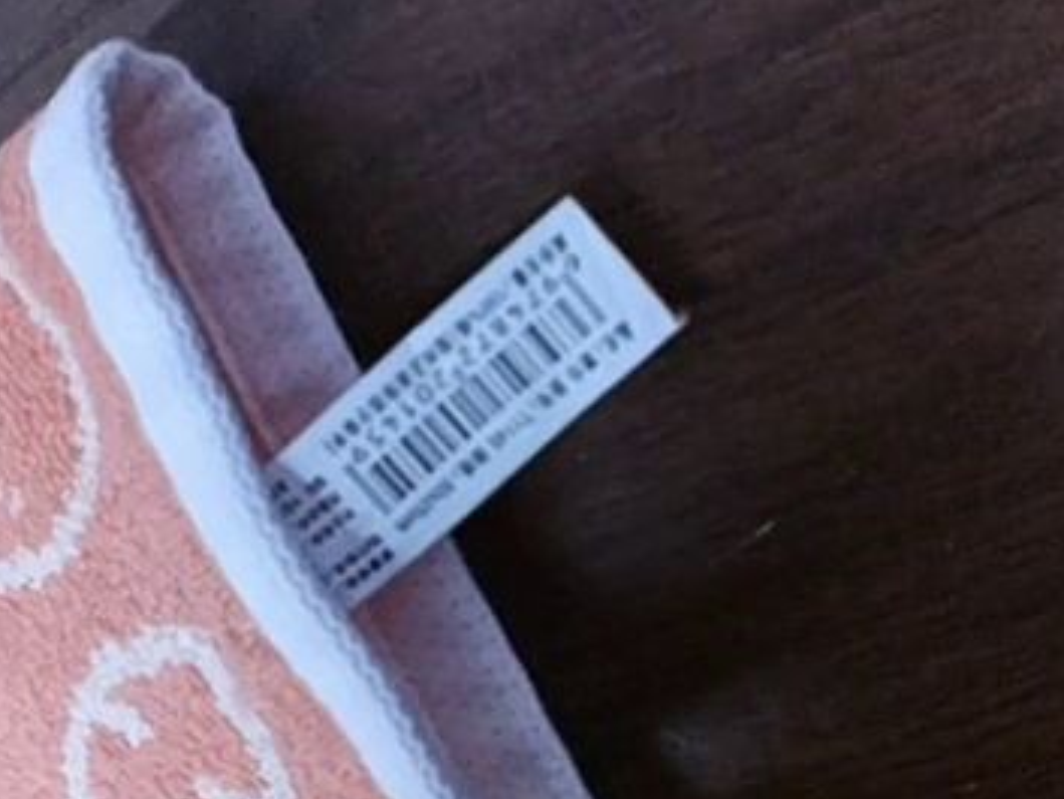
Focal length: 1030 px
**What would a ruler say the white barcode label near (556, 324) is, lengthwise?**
0.039 m

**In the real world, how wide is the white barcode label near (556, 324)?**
0.015 m

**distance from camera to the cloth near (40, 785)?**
0.119 m

